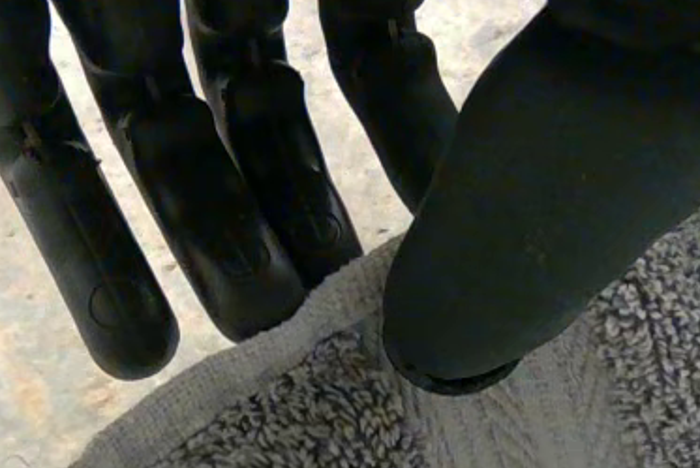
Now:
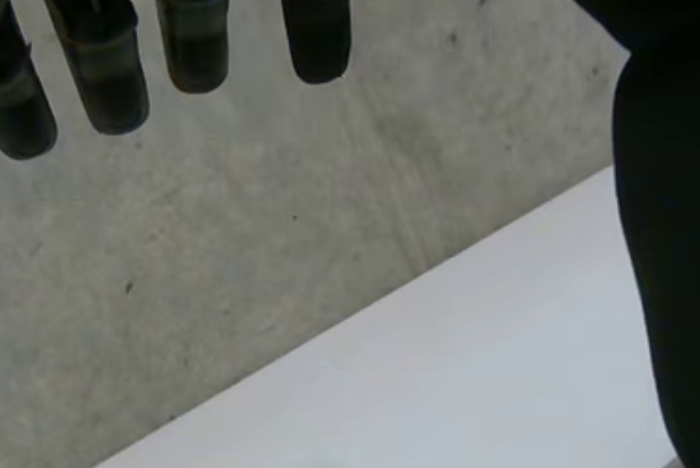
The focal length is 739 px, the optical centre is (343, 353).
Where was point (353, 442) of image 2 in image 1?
out of view
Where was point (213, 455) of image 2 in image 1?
out of view
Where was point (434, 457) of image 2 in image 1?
out of view
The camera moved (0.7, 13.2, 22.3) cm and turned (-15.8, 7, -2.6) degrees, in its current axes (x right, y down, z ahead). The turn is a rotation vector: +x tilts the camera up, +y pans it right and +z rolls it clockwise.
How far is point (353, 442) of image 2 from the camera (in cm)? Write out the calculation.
Same point in image 1: out of view, so can't triangulate
Estimated depth ≈ 40.6 cm
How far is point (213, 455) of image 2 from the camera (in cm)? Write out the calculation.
Same point in image 1: out of view, so can't triangulate
Estimated depth ≈ 46.6 cm
